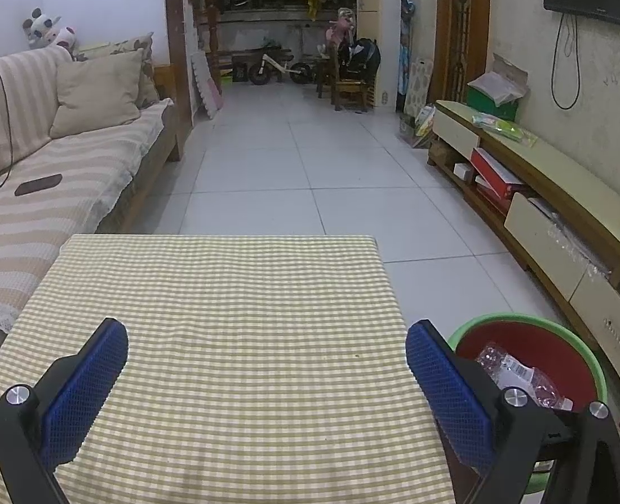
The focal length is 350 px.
**Does this frame include the low TV cabinet? Reply YES or NO.**
YES

